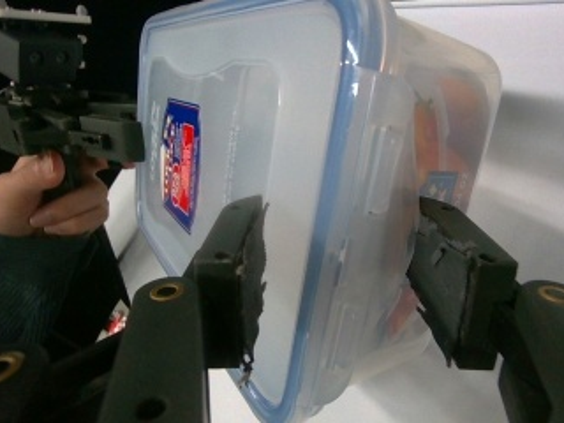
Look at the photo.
Q1. What distance is point (335, 222) from the camera at in centimeters? Tell me briefly.
A1. 8 cm or so.

Q2. Give me the depth of point (478, 325). Use centimeters. Tell me briefly.
A2. Roughly 7 cm from the viewpoint.

Q3. I need to know if point (44, 171) is closer than 39 cm to the camera. (yes/no)
A3. yes

Q4. Would you say point (450, 150) lies more than 6.6 cm from where the camera is? (yes/no)
A4. yes

Q5. From this vantage point, how far off is point (235, 275) in centimeters? Tell me briefly.
A5. About 7 cm.

